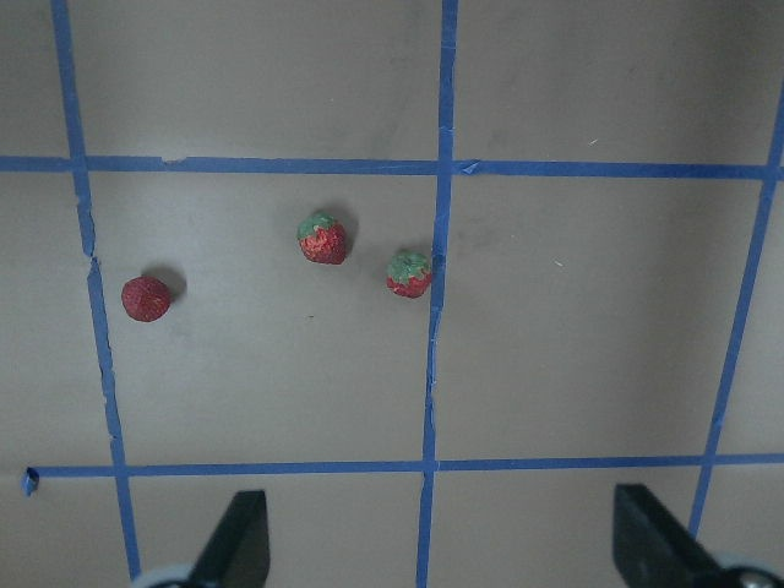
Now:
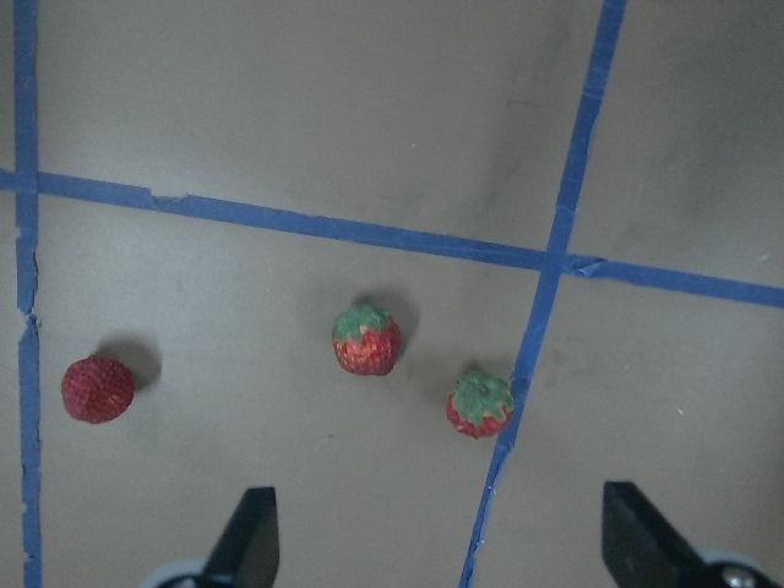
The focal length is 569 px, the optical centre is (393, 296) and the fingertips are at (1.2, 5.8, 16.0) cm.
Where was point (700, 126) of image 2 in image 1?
[527, 57]
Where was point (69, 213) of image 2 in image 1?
[109, 182]
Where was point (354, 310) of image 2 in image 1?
[310, 218]
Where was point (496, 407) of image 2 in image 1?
[417, 270]
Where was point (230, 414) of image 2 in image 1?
[238, 309]
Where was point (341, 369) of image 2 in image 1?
[308, 261]
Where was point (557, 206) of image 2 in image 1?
[439, 127]
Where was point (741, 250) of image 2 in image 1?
[576, 140]
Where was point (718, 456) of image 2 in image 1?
[595, 294]
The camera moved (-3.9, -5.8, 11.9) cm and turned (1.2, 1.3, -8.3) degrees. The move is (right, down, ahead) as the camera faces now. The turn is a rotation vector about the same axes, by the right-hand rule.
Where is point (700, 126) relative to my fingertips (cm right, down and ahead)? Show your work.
In image 1: (527, 57)
Lens distortion: small
Corrected for the turn = (527, 57) rotated by (-1.2, -1.3, 8.3) degrees = (544, 93)
Parallax in x = 544 - 700 = -156 px
Pixels from centre = 544 - 393 = 151 px
Depth = (focal length * move right - pixels from centre * move ahead) / parallax = (569 * (-3.9) - 151 * 11.9) / (-156) = (-2219.1 - 1796.9) / (-156) = -4016 / (-156) = 25.7 cm
Right of the camera = (x - centre x) * depth / focal length = (700 - 393) * 25.7 / 569 = 13.9 cm
Down from the camera = (y - centre y) * depth / focal length = (126 - 296) * 25.7 / 569 = -7.7 cm
Offset = (right, down, depth) - fingertips = (13.9, -7.7, 25.7) - (1.2, 5.8, 16.0) = (12.7, -13.5, 9.7) cm
If I closed now, would that point be between the fingertips? no
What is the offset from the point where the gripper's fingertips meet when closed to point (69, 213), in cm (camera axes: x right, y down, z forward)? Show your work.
In image 1: (109, 182)
Lens distortion: small
Corrected for the turn = (109, 182) rotated by (-1.2, -1.3, 8.3) degrees = (113, 152)
Parallax in y = 152 - 213 = -61 px
Pixels from centre = 152 - 296 = -144 px
Depth = (focal length * move down - pixels from centre * move ahead) / parallax = (569 * (-5.8) - (-144) * 11.9) / (-61) = (-3300.2 - (-1713.6)) / (-61) = -1586.6 / (-61) = 26.0 cm
Right of the camera = (x - centre x) * depth / focal length = (69 - 393) * 26.0 / 569 = -14.8 cm
Down from the camera = (y - centre y) * depth / focal length = (213 - 296) * 26.0 / 569 = -3.8 cm
Offset = (right, down, depth) - fingertips = (-14.8, -3.8, 26.0) - (1.2, 5.8, 16.0) = (-16.0, -9.6, 10.0) cm
If I closed now, would that point be between the fingertips? no
